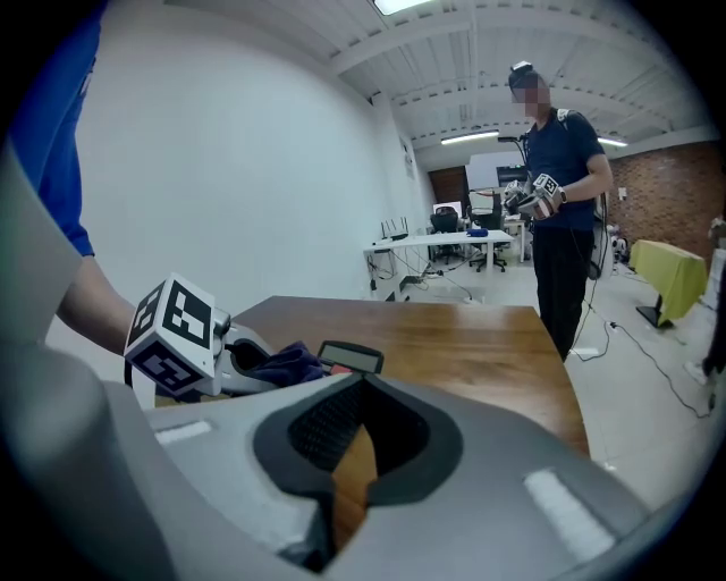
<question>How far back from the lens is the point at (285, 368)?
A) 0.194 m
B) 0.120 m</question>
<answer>A</answer>
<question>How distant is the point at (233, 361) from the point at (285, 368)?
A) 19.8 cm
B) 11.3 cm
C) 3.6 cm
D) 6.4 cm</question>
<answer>D</answer>
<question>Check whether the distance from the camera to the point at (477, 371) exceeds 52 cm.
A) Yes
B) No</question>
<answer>B</answer>
